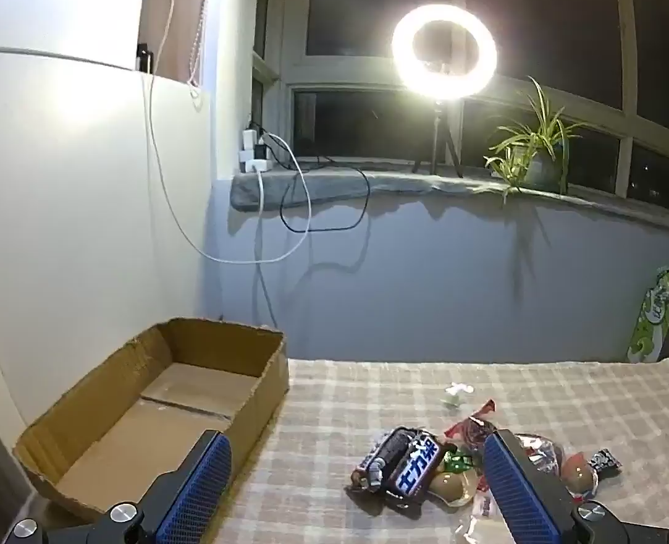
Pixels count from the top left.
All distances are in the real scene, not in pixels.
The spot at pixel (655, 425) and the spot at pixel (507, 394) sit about 20.1 cm from each other.
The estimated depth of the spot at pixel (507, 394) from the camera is 38.3 cm.
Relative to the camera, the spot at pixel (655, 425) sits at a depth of 29.9 cm.
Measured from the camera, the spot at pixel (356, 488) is 26.5 cm away.
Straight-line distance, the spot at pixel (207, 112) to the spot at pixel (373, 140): 91.2 cm.
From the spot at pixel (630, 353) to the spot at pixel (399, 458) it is 97.3 cm.
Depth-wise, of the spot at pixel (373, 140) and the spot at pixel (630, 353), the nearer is the spot at pixel (630, 353).
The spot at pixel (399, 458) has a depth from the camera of 27.3 cm.
